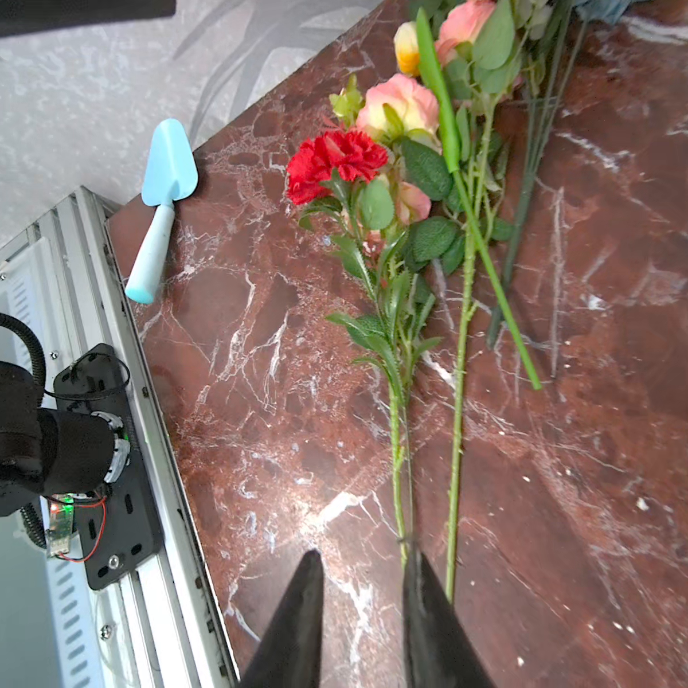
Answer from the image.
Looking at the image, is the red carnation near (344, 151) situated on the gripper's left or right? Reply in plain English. Measured against the claw, the red carnation near (344, 151) lies left.
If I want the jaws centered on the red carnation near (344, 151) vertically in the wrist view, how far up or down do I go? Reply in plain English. In the wrist view, the vertical jog that puts the tool tip in line with the red carnation near (344, 151) is 8.2 centimetres up.
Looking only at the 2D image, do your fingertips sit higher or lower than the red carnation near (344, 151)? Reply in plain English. In the 2D image, the fingertips appear lower than the red carnation near (344, 151).
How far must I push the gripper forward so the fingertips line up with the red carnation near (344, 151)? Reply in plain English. The along-axis distance from the fingertips to the red carnation near (344, 151) works out to 22.2 centimetres.
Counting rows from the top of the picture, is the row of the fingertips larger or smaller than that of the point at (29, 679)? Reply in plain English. The row number is smaller for the fingertips.
